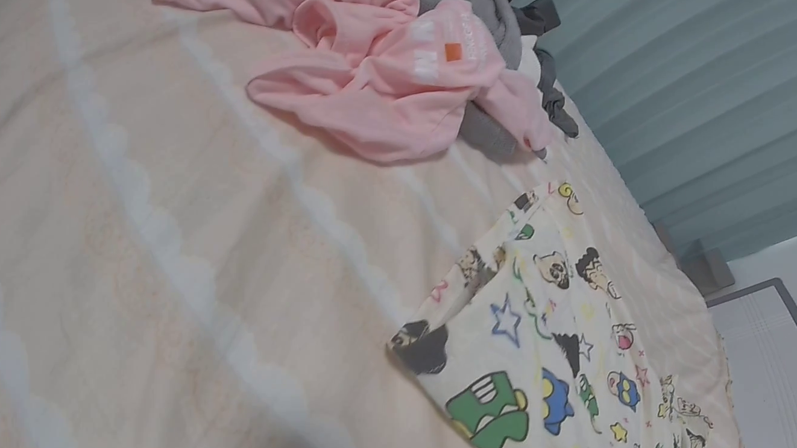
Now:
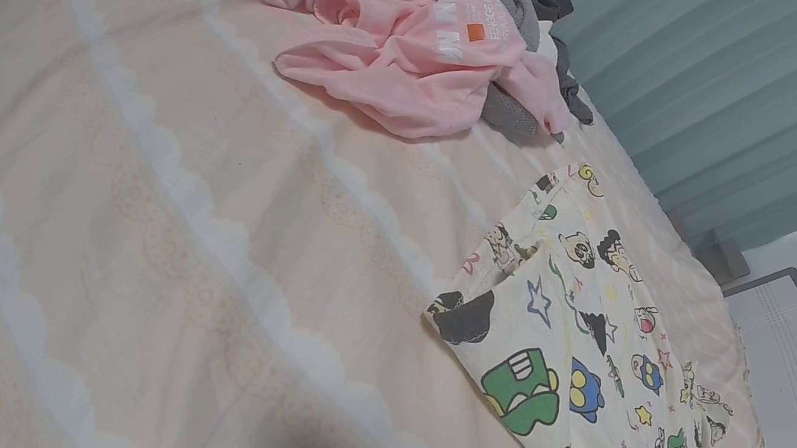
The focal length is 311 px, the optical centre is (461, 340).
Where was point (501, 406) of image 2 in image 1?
[468, 428]
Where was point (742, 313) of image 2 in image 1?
[726, 323]
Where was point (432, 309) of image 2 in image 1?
[396, 339]
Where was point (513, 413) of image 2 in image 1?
[481, 434]
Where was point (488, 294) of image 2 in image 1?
[454, 321]
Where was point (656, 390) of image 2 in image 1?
[633, 406]
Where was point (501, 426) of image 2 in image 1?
[469, 447]
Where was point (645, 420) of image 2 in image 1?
[621, 437]
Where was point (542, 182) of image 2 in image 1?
[520, 201]
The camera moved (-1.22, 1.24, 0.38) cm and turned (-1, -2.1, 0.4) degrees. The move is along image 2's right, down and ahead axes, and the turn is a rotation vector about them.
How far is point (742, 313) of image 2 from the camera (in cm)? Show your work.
Match in image 1: (726, 323)
Lens distortion: too large to triangulate
Depth ≈ 100.5 cm
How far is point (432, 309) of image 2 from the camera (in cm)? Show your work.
Match in image 1: (396, 339)
Lens distortion: small
Corrected for the turn = (396, 339) rotated by (1, 2.1, -0.4) degrees = (408, 334)
Parallax in y = 334 − 309 = 25 px
Pixels from centre = 334 − 340 = -6 px
Depth = (focal length × move down − pixels from centre × move ahead) ÷ parallax = (311 × 1.24 − (-6) × 0.38) ÷ 25 = (385.64 − (-2.28)) ÷ 25 = 387.92 ÷ 25 = 15.5 cm
